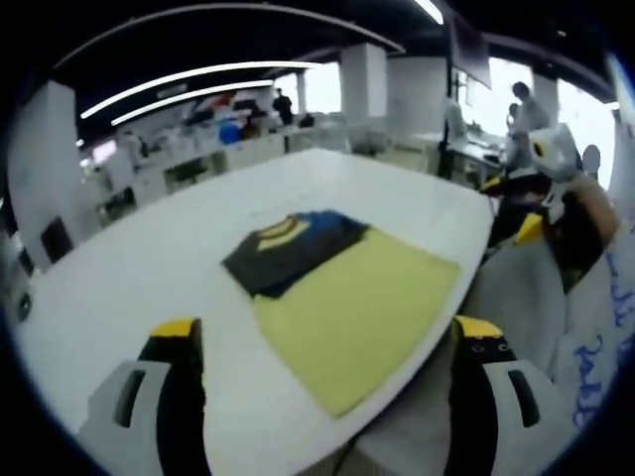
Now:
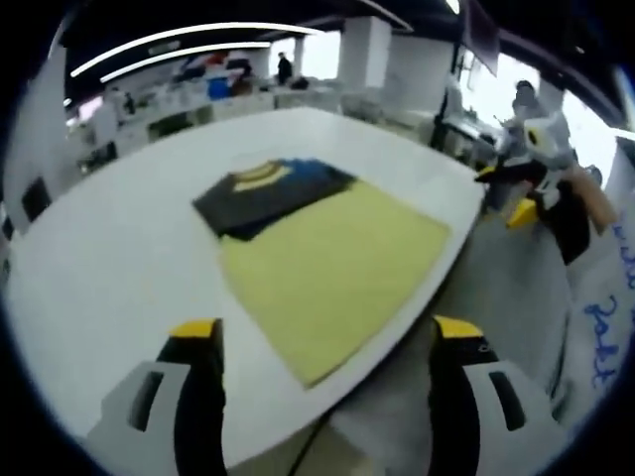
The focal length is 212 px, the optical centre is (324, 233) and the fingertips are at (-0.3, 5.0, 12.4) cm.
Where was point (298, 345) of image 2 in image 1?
[326, 385]
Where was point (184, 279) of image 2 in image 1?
[223, 334]
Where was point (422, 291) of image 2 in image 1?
[435, 327]
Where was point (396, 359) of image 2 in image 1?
[414, 387]
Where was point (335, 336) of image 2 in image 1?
[358, 376]
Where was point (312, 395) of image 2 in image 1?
[339, 423]
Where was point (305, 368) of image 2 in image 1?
[332, 403]
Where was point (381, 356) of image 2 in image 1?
[401, 386]
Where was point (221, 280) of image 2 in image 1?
[258, 335]
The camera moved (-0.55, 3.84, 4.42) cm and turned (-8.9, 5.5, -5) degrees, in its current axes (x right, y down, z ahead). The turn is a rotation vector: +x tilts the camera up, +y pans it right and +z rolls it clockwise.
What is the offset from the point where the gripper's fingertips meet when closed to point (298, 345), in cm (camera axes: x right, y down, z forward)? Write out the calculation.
In image 1: (326, 385)
Lens distortion: too large to triangulate
Depth ≈ 20.1 cm
Right of the camera ≈ -2.8 cm
Down from the camera ≈ 12.0 cm
From the fingertips = (right, down, depth) - fingertips = (-2.8, 12.0, 20.1) - (-0.3, 5.0, 12.4) = (-2.5, 7.0, 7.7) cm
Between the fingers? no
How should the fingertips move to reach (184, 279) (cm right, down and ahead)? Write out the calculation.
In image 1: (223, 334)
Lens distortion: too large to triangulate
Depth ≈ 24.4 cm
Right of the camera ≈ -19.7 cm
Down from the camera ≈ 6.5 cm
From the fingertips = (right, down, depth) - fingertips = (-19.7, 6.5, 24.4) - (-0.3, 5.0, 12.4) = (-19.4, 1.5, 12.0) cm
Between the fingers? no
